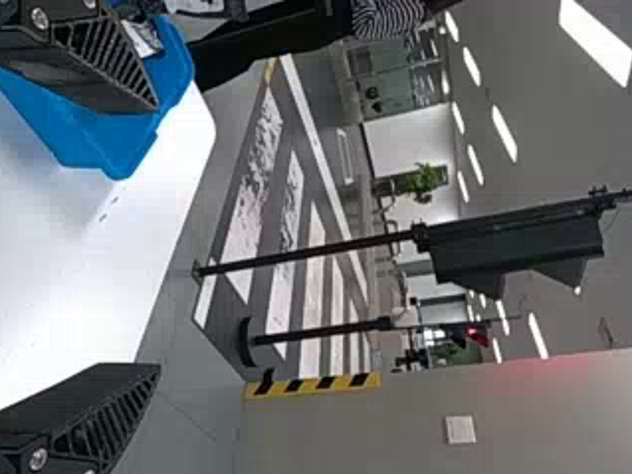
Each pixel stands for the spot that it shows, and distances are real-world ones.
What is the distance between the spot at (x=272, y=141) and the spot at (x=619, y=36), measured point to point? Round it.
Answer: 273 cm
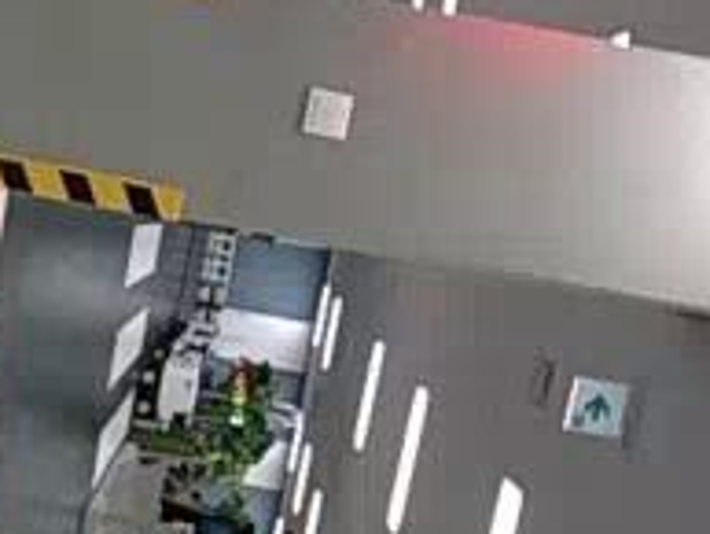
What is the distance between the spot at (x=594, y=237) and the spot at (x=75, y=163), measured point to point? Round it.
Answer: 148 cm
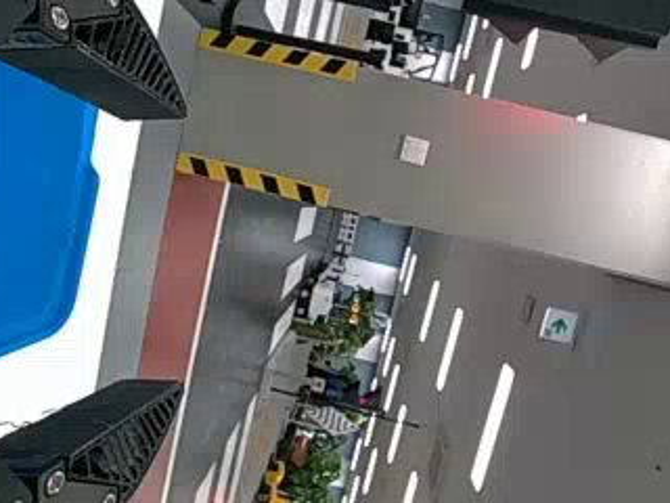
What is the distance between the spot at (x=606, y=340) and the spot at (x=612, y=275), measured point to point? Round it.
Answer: 44 cm
